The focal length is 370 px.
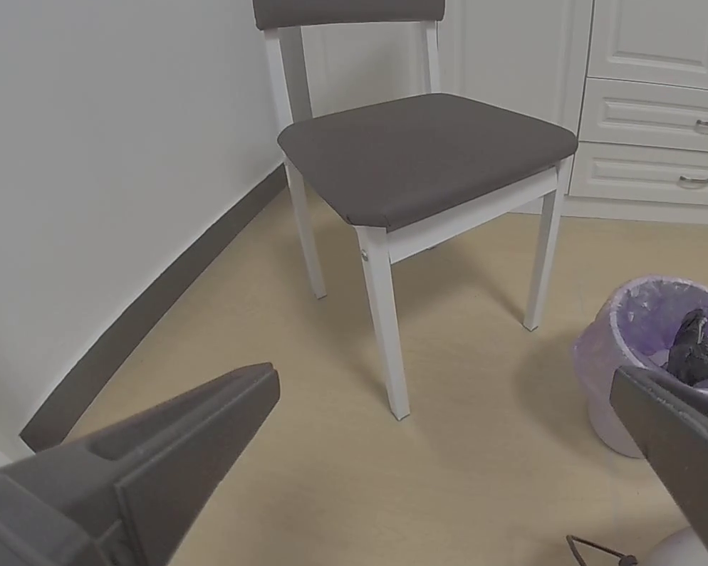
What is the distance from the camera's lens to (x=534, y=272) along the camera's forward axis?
64.9 centimetres

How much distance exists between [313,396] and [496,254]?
58.3cm

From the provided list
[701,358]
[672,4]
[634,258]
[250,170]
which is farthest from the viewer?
[250,170]

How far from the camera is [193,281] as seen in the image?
103.2 cm

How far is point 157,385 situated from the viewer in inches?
30.92

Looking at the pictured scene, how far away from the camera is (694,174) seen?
2.451 feet

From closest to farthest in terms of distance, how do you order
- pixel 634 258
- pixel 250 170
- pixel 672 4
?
pixel 672 4, pixel 634 258, pixel 250 170

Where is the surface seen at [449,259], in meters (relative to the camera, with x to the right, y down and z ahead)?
(0.252, -0.058, 0.960)

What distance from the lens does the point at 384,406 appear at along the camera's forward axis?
68.8 centimetres

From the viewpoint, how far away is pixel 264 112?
117.8 cm

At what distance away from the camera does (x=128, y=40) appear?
2.171 ft

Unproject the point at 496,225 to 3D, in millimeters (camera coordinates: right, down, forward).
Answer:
(426, -164, 1043)

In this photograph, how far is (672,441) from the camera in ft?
0.196

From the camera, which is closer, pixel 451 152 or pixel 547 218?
pixel 451 152

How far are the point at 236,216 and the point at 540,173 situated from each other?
94.4 cm

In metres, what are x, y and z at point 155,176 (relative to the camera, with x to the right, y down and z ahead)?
(-0.496, -0.235, 0.853)

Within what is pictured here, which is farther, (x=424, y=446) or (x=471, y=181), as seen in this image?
(x=424, y=446)

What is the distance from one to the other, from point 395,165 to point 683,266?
89.8 cm

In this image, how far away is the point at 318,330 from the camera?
85.0 centimetres

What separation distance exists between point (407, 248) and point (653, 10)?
2.879ft

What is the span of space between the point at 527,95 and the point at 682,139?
47.6 centimetres

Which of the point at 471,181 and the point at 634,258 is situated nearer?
the point at 471,181

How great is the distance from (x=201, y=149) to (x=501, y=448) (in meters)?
1.000
